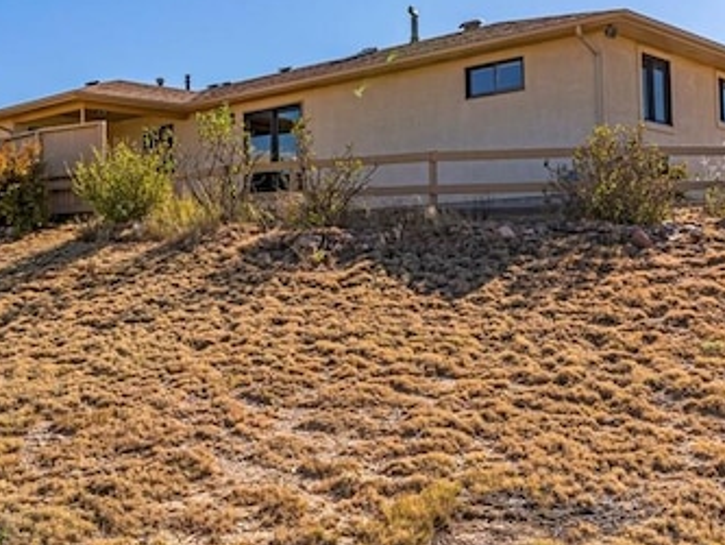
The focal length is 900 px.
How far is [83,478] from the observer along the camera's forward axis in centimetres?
597

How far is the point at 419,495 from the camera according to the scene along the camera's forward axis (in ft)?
18.4

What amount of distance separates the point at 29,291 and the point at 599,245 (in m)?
7.23

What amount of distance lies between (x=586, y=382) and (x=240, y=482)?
3145 millimetres

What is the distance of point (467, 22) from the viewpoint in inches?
724

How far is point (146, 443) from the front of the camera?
21.5ft

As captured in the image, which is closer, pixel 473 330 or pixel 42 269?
pixel 473 330

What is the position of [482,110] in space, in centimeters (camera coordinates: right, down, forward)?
(207, -286, 1602)

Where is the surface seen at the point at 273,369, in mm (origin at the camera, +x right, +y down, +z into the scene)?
(-808, 868, 8076)

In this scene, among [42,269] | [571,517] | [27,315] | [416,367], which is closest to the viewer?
[571,517]

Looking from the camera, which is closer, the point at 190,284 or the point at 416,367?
the point at 416,367

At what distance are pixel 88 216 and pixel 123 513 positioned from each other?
1094 cm

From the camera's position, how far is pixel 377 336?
889 cm

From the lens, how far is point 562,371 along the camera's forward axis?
7823 millimetres

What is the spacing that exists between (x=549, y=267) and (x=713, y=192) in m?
3.81

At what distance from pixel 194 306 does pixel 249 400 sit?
9.40ft

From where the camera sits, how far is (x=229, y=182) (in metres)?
13.8

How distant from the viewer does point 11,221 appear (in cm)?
1512

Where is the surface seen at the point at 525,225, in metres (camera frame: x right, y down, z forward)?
(2.15, -0.64, 12.34)

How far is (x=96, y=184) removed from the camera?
13.9 m

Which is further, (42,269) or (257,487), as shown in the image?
(42,269)

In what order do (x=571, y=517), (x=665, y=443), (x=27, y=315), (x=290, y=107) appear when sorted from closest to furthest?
(x=571, y=517), (x=665, y=443), (x=27, y=315), (x=290, y=107)

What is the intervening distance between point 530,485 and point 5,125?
18373 mm
